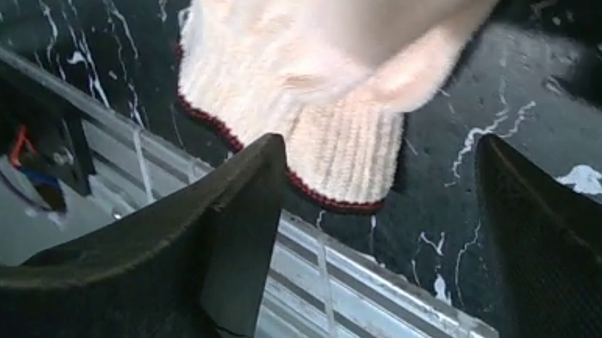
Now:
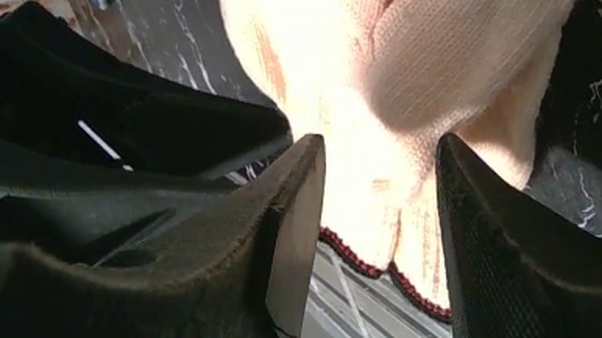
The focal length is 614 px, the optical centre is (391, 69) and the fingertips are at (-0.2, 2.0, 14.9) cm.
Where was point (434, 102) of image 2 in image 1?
[389, 22]
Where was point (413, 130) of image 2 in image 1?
[360, 45]
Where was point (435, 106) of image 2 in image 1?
[390, 26]
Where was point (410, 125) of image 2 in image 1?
[359, 41]
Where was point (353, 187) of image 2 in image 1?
[260, 79]
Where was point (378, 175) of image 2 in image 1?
[297, 74]
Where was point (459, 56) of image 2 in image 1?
out of view
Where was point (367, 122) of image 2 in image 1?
[307, 28]
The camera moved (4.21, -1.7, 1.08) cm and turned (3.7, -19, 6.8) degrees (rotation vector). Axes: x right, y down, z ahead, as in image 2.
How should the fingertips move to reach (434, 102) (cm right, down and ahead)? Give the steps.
In image 1: (389, 22)
Lens distortion: small
With the camera's turn undone = (389, 22) rotated by (-3.7, 19, -6.8) degrees = (596, 49)
Shift in x = 596 - 434 = 162 px
Pixels from centre = 596 - 391 = 205 px
Depth = (focal length · move right - pixels from centre · move ahead) / shift = (614 · 4.21 - 205 · 1.08) / 162 = (2584.94 - 221.4) / 162 = 2363.54 / 162 = 14.6 cm
Right of the camera = (x - centre x) · depth / focal length = (434 - 391) · 14.6 / 614 = 1.0 cm
Down from the camera = (y - centre y) · depth / focal length = (102 - 69) · 14.6 / 614 = 0.8 cm
Offset = (right, down, depth) - fingertips = (1.0, 0.8, 14.6) - (-0.2, 2.0, 14.9) = (1.2, -1.2, -0.3) cm
Between the fingers? maybe
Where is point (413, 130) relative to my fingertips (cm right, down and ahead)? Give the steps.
In image 1: (360, 45)
Lens distortion: small
With the camera's turn undone = (360, 45) rotated by (-3.7, 19, -6.8) degrees = (568, 76)
Shift in x = 568 - 413 = 155 px
Pixels from centre = 568 - 391 = 177 px
Depth = (focal length · move right - pixels from centre · move ahead) / shift = (614 · 4.21 - 177 · 1.08) / 155 = (2584.94 - 191.16) / 155 = 2393.78 / 155 = 15.4 cm
Right of the camera = (x - centre x) · depth / focal length = (413 - 391) · 15.4 / 614 = 0.6 cm
Down from the camera = (y - centre y) · depth / focal length = (130 - 69) · 15.4 / 614 = 1.5 cm
Offset = (right, down, depth) - fingertips = (0.6, 1.5, 15.4) - (-0.2, 2.0, 14.9) = (0.8, -0.5, 0.5) cm
Between the fingers? maybe
